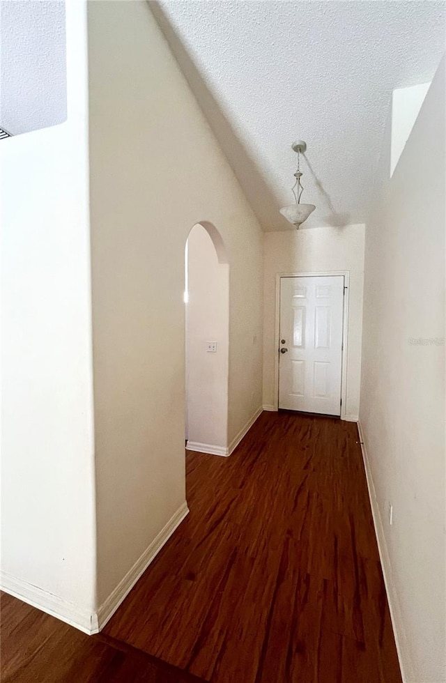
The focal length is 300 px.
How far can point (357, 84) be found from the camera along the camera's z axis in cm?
185

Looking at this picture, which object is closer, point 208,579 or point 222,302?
point 208,579

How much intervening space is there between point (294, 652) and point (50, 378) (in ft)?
5.17

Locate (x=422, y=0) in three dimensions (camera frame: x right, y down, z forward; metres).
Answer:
(0.94, -1.60, 1.40)

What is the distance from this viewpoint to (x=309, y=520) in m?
2.03

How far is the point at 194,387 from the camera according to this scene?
10.1 ft

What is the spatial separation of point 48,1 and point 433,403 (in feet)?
8.21

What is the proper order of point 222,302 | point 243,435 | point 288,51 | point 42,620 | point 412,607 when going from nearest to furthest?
point 412,607
point 42,620
point 288,51
point 222,302
point 243,435

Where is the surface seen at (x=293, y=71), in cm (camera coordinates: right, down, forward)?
(43, -164, 182)

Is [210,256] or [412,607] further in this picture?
[210,256]

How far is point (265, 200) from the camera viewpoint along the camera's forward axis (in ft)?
10.7

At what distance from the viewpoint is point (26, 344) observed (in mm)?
1387

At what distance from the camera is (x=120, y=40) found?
1376 millimetres

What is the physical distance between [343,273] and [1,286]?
3591 millimetres

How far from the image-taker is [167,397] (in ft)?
6.07

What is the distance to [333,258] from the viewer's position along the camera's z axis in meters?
3.85

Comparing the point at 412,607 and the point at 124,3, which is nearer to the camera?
the point at 412,607

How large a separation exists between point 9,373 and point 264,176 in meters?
2.66

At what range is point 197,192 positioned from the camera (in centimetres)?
212

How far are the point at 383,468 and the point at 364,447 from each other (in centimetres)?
125

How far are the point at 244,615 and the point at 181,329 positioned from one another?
5.02 feet

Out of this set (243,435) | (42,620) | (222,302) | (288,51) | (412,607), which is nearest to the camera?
(412,607)

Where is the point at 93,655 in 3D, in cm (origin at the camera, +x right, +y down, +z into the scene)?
(-54, 130, 124)
